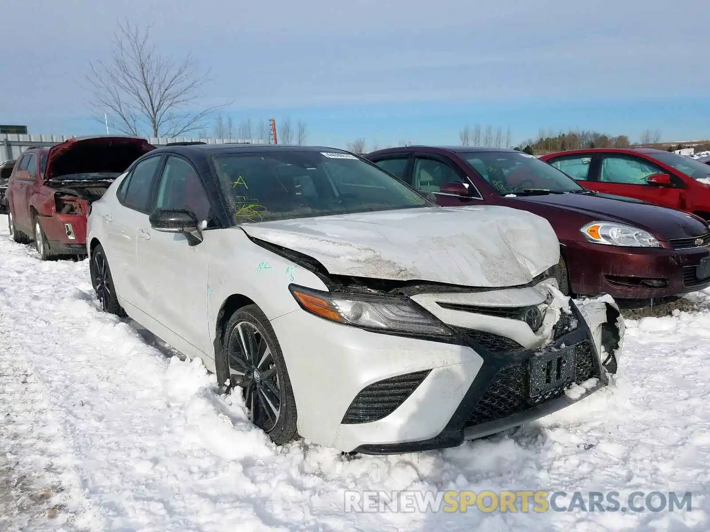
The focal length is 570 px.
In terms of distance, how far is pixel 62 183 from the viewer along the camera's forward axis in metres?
7.93

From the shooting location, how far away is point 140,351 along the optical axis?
420 cm

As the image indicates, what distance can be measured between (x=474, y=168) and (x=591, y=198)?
3.88ft

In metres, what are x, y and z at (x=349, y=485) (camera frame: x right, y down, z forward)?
(-0.02, 0.99, 2.57)

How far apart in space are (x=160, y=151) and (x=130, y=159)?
15.9 ft

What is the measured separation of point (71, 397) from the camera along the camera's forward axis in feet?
11.6

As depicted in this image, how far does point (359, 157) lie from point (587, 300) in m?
2.01

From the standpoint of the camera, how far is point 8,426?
125 inches

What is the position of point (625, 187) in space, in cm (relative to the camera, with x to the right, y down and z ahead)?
(364, -106, 765)

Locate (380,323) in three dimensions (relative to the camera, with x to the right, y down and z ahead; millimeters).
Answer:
(109, 249, 2469)

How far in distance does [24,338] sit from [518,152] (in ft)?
17.6

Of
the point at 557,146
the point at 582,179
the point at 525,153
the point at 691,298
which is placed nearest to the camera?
the point at 691,298

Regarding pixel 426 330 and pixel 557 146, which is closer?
pixel 426 330

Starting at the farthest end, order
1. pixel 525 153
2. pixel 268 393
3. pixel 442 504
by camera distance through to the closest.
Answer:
pixel 525 153 > pixel 268 393 > pixel 442 504

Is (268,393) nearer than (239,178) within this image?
Yes

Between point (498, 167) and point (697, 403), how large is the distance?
11.0 feet

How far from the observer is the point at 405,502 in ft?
8.04

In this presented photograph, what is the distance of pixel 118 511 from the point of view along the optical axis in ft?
7.92

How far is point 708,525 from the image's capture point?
7.40 feet

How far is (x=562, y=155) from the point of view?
8.20 m

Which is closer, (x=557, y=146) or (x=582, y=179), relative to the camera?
(x=582, y=179)

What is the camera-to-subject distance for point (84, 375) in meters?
3.86

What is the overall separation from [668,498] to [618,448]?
0.42 metres
